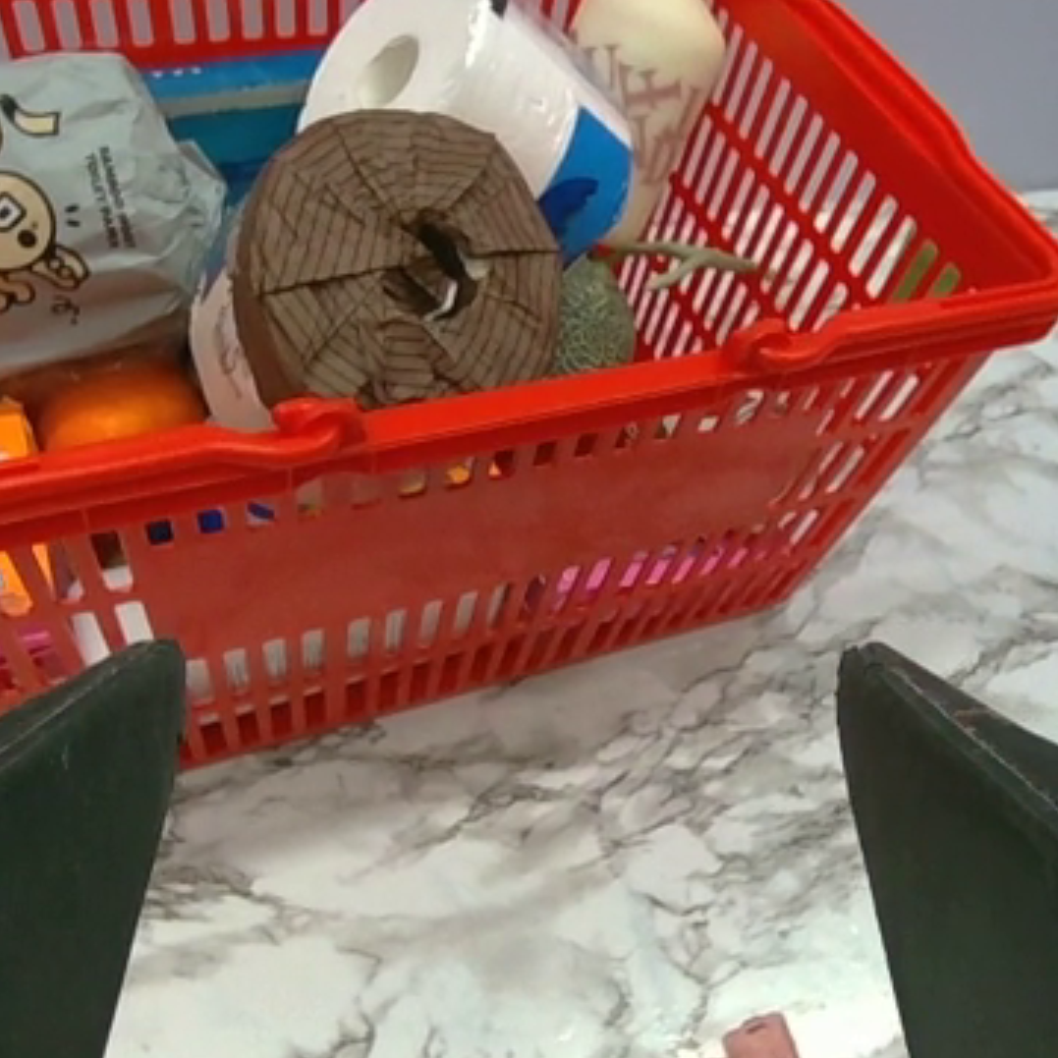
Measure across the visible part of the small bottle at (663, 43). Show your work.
Actual size ≈ 7.3 cm
Opposite edges: (582, 6), (719, 69)
Size in the image = sqrt((719 - 582)^2 + (69 - 6)^2) = 151 px
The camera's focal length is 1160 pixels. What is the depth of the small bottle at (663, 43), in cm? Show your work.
Depth = focal length * actual size / size in the image = 1160 * 7.3 / 151 = 56.1 cm
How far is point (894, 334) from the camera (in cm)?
39.4
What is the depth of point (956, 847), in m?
0.106
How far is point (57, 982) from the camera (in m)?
0.111
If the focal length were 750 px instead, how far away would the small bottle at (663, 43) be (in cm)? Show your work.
Depth = focal length * actual size / size in the image = 750 * 7.3 / 151 = 36.3 cm
